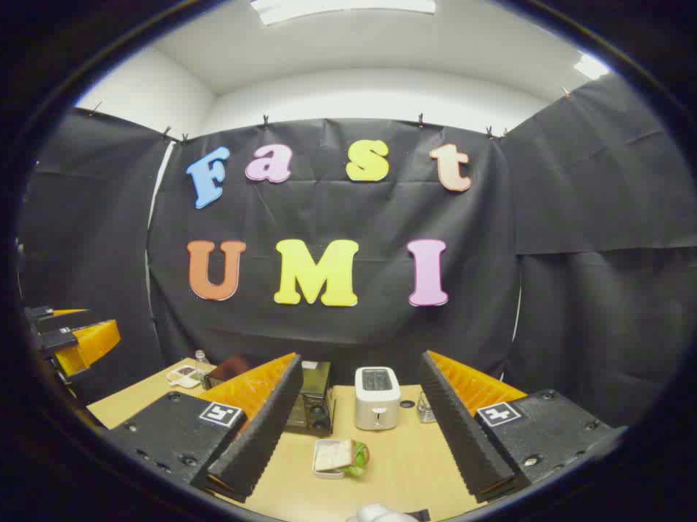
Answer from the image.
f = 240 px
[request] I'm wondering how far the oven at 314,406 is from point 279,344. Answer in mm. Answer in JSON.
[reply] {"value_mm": 519}
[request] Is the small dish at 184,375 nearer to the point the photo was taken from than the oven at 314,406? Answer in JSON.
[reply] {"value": false}
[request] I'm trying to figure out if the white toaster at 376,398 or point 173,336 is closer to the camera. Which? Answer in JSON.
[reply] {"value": "white toaster at 376,398"}
